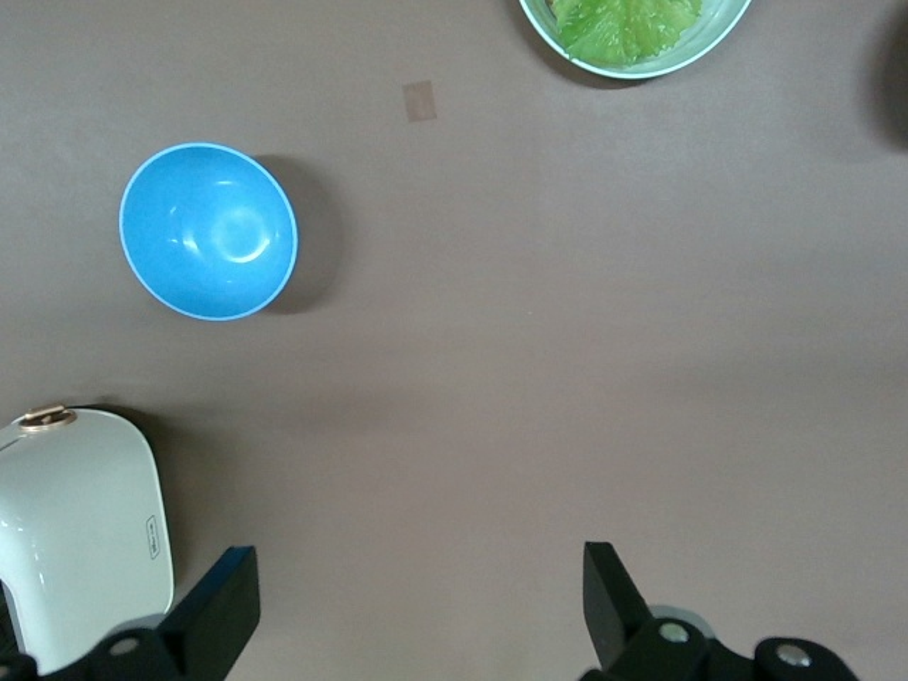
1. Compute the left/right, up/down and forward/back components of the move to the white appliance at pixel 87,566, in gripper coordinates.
27.2 centimetres left / 12.7 centimetres down / 23.9 centimetres forward
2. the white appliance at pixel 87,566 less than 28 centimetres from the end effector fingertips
No
